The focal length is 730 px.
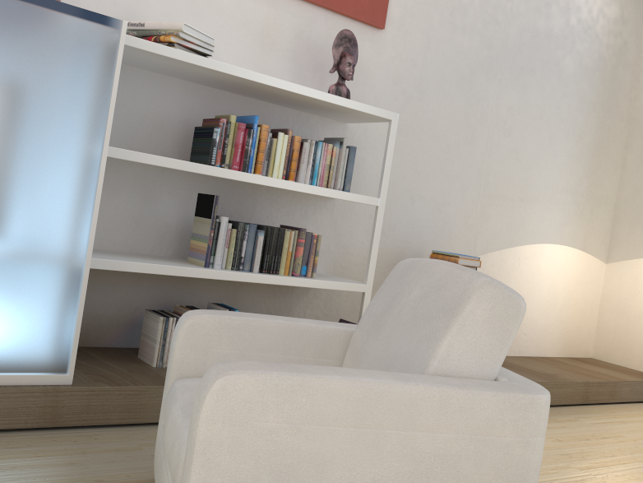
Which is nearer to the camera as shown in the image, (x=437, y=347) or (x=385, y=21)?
(x=437, y=347)

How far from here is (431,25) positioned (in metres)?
4.54

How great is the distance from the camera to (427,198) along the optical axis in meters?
4.68

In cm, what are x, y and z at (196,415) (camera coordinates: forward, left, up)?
(160, 27, -38)

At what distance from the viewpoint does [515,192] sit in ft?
16.9

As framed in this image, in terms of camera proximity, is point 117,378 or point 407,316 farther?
point 117,378

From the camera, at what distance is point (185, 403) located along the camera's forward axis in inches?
78.8

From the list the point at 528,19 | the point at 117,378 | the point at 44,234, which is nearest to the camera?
the point at 44,234

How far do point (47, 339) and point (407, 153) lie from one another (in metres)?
2.54

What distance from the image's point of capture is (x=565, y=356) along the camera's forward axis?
571 cm

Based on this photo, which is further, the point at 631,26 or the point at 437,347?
the point at 631,26

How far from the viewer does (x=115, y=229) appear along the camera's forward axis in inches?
140

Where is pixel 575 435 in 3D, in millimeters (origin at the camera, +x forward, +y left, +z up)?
(3871, -1364, -1040)

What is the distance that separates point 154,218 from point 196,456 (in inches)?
87.4

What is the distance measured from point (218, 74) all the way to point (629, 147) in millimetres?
3882

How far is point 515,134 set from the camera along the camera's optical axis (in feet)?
16.7

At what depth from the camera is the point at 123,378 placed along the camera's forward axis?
303 centimetres

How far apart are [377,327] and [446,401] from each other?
1.83 ft

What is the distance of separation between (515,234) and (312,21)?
220cm

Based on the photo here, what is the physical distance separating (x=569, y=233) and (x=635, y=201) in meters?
0.67

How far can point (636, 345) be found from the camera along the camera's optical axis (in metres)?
5.60

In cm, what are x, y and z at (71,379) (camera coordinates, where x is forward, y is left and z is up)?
(282, 95, -52)

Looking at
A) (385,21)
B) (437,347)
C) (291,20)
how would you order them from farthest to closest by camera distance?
1. (385,21)
2. (291,20)
3. (437,347)
